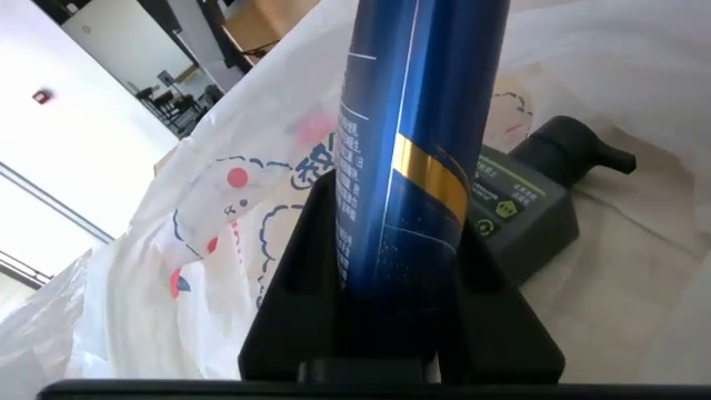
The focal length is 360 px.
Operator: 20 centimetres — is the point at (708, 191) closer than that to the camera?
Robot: Yes
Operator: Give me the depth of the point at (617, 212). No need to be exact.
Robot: The depth is 16 centimetres.
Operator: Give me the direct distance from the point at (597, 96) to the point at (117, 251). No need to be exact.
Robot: Roughly 24 centimetres in a straight line.
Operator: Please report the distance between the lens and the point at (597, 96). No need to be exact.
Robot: 16 centimetres from the camera.
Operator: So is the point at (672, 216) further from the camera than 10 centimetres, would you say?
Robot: Yes
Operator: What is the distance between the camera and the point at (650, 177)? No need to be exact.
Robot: It's about 16 centimetres away.
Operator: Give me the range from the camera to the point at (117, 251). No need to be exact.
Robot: Around 18 centimetres.
